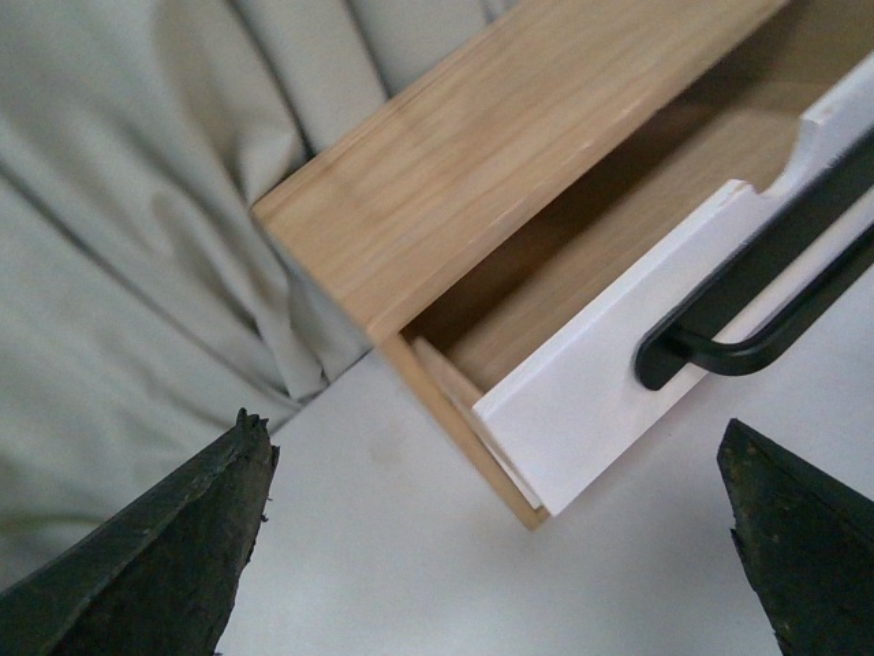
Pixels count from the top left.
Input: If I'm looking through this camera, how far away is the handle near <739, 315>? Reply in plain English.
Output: Depth: 24.0 cm.
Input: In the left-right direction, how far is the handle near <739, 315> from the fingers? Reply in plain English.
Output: About 12.4 cm to the right.
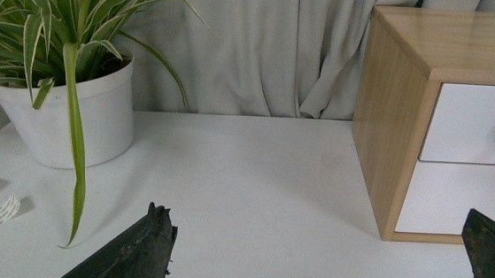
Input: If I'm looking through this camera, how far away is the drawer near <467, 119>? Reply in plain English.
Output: Depth: 32.0 cm.
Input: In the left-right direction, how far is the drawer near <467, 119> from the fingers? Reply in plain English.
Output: About 16.0 cm to the right.
